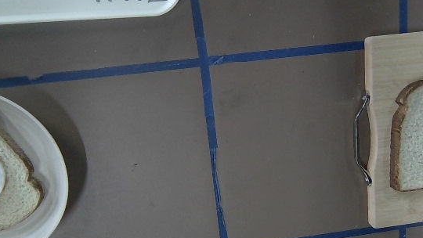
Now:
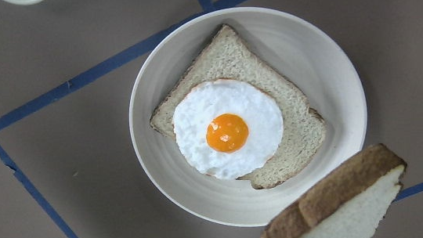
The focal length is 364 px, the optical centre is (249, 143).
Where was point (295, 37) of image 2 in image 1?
[29, 124]
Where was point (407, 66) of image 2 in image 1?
[119, 170]
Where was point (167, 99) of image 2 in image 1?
out of view
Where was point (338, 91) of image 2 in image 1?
[55, 171]
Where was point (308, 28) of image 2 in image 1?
[33, 120]
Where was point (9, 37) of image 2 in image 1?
out of view
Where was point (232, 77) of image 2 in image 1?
out of view
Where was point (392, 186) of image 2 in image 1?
out of view
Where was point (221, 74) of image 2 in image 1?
out of view
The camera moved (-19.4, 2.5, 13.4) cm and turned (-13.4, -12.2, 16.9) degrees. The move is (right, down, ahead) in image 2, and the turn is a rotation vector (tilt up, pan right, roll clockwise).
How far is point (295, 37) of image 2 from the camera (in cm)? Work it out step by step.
Same point in image 1: (29, 124)
Lens distortion: small
With the camera's turn undone = (29, 124) rotated by (13.4, 12.2, -16.9) degrees = (112, 93)
Disparity in x = 112 - 295 = -183 px
Pixels from centre = 112 - 249 = -137 px
Depth = (focal length * move right - pixels from centre * move ahead) / disparity = (364 * (-19.4) - (-137) * 13.4) / (-183) = (-7061.6 - (-1835.8)) / (-183) = -5225.8 / (-183) = 28.6 cm
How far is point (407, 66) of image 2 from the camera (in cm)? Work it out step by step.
Same point in image 1: (119, 170)
Lens distortion: small
With the camera's turn undone = (119, 170) rotated by (13.4, 12.2, -16.9) degrees = (201, 110)
Disparity in x = 201 - 407 = -206 px
Pixels from centre = 201 - 249 = -48 px
Depth = (focal length * move right - pixels from centre * move ahead) / disparity = (364 * (-19.4) - (-48) * 13.4) / (-206) = (-7061.6 - (-643.2)) / (-206) = -6418.4 / (-206) = 31.2 cm
